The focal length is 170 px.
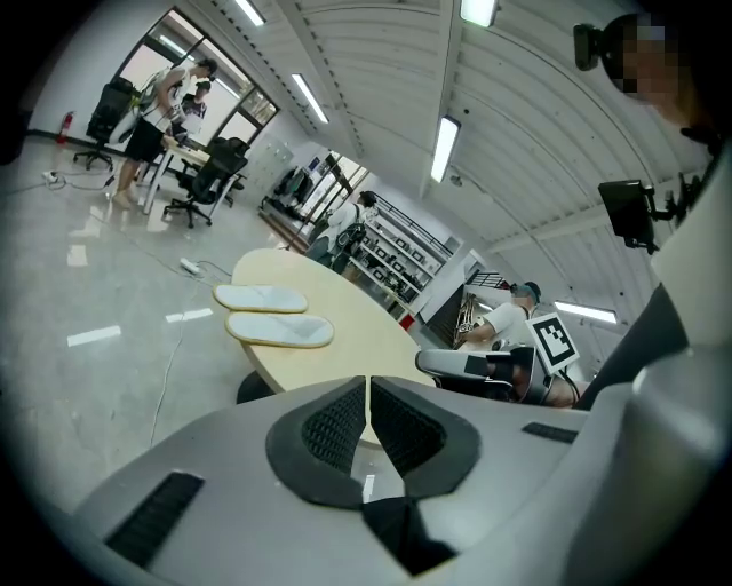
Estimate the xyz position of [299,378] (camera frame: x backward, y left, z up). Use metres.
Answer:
(-0.285, 0.124, -0.158)

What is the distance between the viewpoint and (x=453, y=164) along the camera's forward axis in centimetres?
219.6

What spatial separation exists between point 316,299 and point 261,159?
486.6 cm

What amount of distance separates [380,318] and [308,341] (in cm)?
66.3

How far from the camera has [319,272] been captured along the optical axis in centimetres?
90.8

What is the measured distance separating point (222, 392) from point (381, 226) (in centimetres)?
384.7

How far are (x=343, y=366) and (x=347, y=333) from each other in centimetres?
17.0

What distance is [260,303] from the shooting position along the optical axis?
1.175 feet

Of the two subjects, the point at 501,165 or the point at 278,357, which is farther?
the point at 501,165

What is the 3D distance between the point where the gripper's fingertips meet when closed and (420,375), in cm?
67.9

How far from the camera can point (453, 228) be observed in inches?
145.42

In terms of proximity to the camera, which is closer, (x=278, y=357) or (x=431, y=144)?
(x=278, y=357)

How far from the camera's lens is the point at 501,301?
555.5 centimetres

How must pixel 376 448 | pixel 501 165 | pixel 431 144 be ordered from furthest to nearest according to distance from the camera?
pixel 431 144 > pixel 501 165 > pixel 376 448

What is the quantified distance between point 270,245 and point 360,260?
1.931m

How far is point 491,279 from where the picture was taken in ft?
22.858

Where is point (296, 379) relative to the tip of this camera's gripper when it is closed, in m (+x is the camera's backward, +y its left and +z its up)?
(-0.169, 0.134, -0.104)

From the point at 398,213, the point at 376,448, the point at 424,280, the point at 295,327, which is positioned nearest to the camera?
the point at 376,448

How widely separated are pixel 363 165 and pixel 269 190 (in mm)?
2789

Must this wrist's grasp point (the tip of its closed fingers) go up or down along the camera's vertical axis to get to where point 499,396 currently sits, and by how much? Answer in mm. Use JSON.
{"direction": "down", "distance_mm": 69}

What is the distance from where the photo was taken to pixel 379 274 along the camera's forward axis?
3735 millimetres

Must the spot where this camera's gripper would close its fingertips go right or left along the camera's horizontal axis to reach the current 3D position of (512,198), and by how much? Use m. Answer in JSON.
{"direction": "right", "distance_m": 2.080}

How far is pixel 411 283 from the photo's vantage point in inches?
142.02

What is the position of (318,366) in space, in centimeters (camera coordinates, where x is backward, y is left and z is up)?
(-34.7, 10.4, -16.1)

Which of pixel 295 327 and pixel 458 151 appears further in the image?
pixel 458 151

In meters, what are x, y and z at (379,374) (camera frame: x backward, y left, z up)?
(-0.482, -0.036, -0.246)

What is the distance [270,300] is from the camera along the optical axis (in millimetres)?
390
